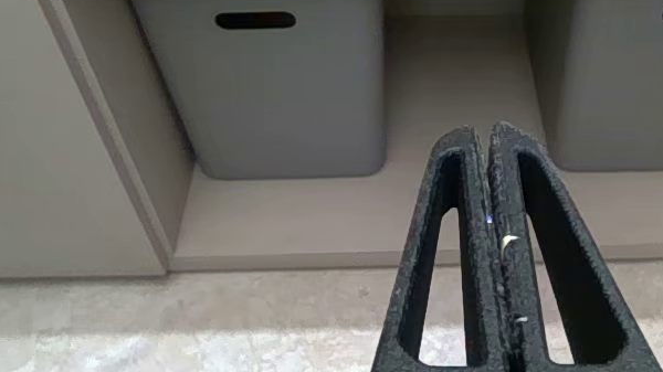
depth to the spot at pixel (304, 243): 34 inches
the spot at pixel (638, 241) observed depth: 32 inches
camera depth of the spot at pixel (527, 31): 41 inches
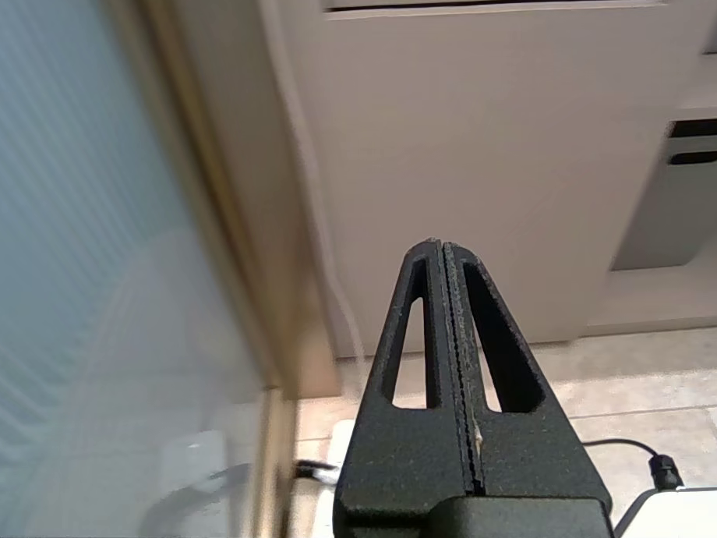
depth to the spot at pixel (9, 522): 9 inches
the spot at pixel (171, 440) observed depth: 15 inches
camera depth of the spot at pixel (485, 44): 18 inches
